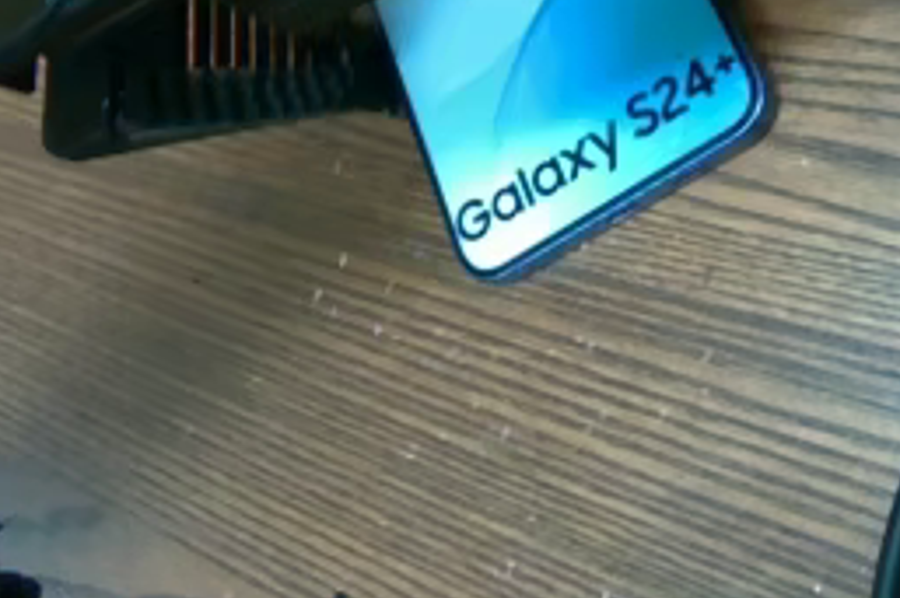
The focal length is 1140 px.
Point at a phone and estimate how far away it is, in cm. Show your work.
Pixel: (583, 78)
Endpoints: (426, 149), (717, 3)
Span in the image = √((717 - 426)² + (149 - 3)²) = 326 px
True span ≈ 7.0 cm
Depth = focal length × true span / span in the image = 1140 × 7.0 / 326 = 24.5 cm
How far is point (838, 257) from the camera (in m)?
0.209
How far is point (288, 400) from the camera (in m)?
0.270
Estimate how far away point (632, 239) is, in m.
0.231
